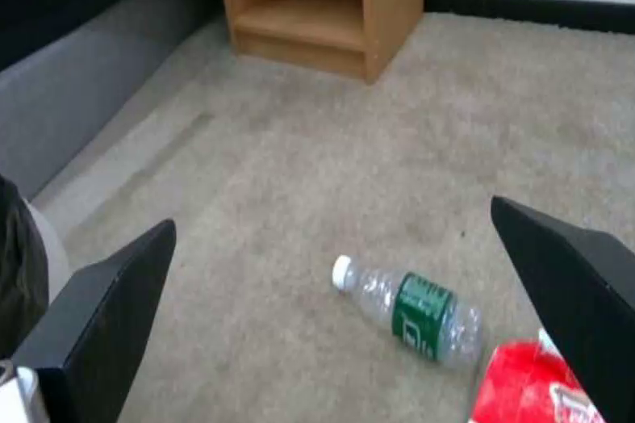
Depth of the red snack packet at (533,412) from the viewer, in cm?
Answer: The red snack packet at (533,412) sits about 36.5 cm away.
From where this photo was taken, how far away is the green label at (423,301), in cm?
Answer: It's roughly 42.5 cm from the lens.
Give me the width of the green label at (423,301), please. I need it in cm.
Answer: I'd put it at 5.1 cm.
